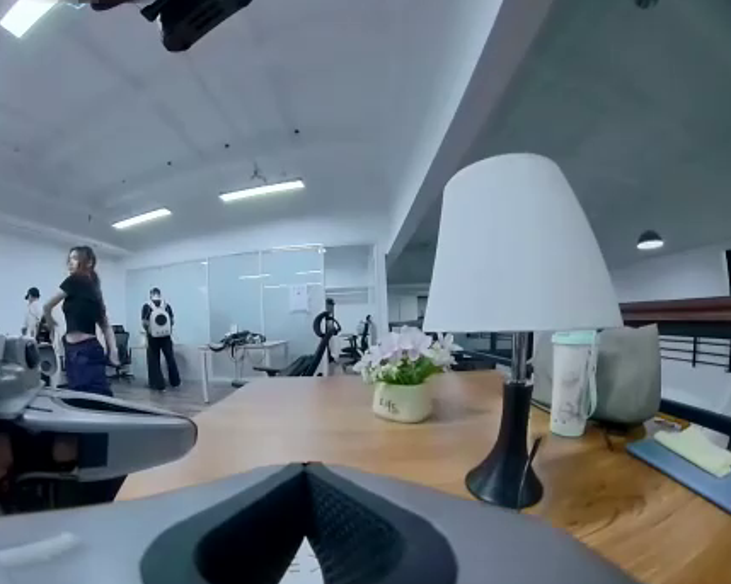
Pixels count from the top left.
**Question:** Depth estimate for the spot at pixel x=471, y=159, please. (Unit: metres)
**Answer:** 3.278 m

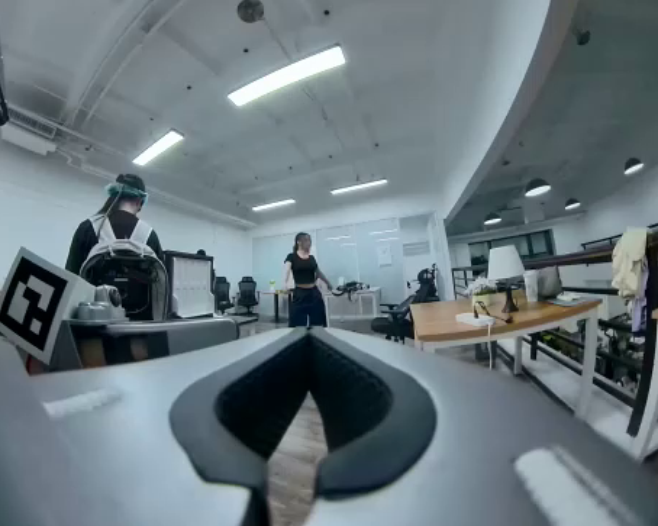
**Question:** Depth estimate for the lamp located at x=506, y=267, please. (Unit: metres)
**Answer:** 0.994 m

